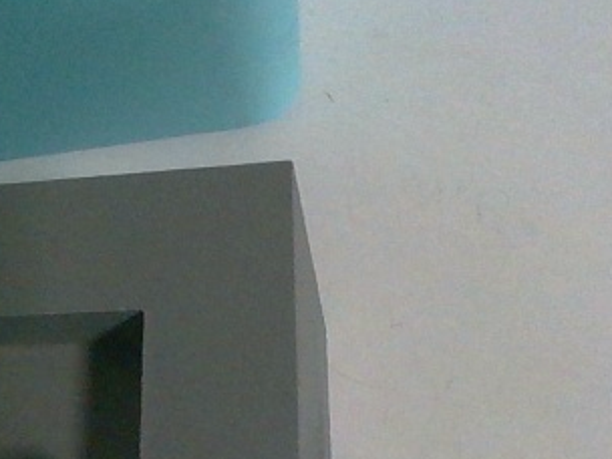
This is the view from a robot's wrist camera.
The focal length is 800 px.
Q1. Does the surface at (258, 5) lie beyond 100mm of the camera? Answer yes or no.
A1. yes

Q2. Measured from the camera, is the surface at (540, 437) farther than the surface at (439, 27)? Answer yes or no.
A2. no

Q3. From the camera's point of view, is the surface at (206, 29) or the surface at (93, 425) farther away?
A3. It's the surface at (206, 29).

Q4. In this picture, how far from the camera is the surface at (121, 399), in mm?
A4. It's roughly 113mm from the lens.

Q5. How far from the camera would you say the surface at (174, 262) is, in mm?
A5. I'd estimate 109mm.

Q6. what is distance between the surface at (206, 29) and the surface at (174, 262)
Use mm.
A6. About 73mm apart.

